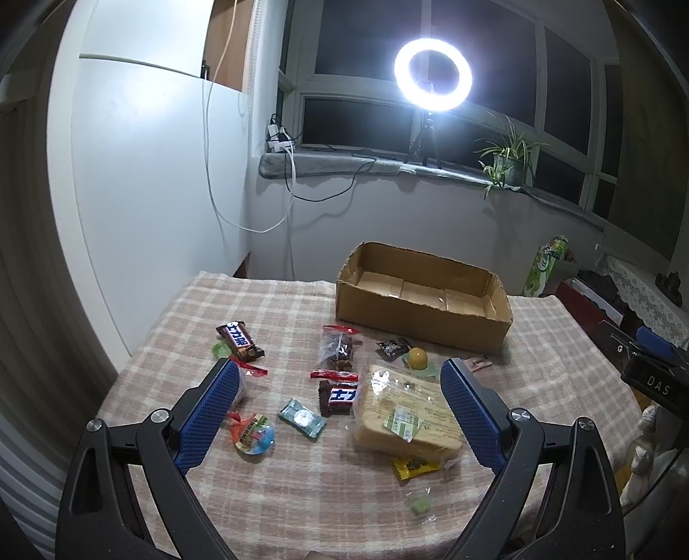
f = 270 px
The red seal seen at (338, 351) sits 12 in from the camera.
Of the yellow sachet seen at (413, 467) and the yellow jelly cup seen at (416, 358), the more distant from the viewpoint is the yellow jelly cup.
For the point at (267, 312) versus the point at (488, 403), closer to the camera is the point at (488, 403).
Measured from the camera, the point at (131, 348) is 11 in away.
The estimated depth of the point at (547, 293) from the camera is 33 in.
